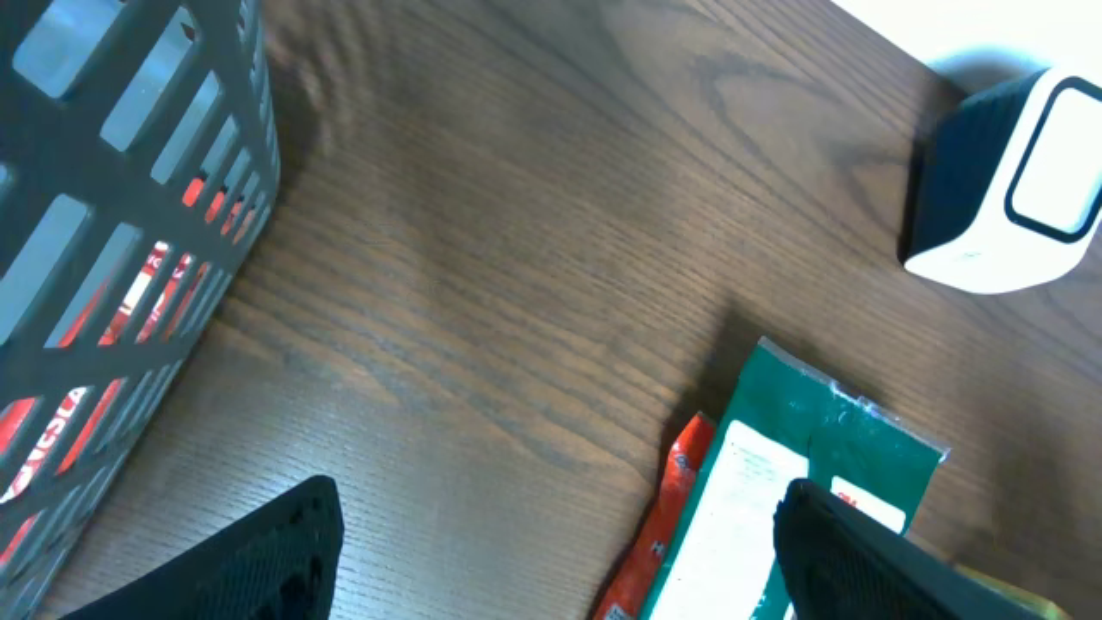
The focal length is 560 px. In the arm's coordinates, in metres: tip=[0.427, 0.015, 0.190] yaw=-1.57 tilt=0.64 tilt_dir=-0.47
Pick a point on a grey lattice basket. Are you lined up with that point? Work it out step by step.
Grey lattice basket: at (135, 95)
Spot straight below the gripper: (428, 415)
Gap right in the picture ≈ -0.067 m
Gap up in the picture ≈ 0.066 m
Picture right, in the arm's axes = (cos(yaw), sin(yaw)) = (cos(-1.57), sin(-1.57)) = (0.001, -1.000)
Picture up, in the arm's axes = (-sin(yaw), cos(yaw)) = (1.000, 0.001)
Move = gap right · picture right + gap up · picture up = -0.067 · (0.001, -1.000) + 0.066 · (1.000, 0.001) = (0.066, 0.067) m
Target = tip + move = (0.427, 0.015) + (0.066, 0.067) = (0.493, 0.082) m
Distance to move = √(0.066² + 0.067²) = 0.094 m
Lined up (within 0.02 m)? 0.094 ≥ 0.02, so no
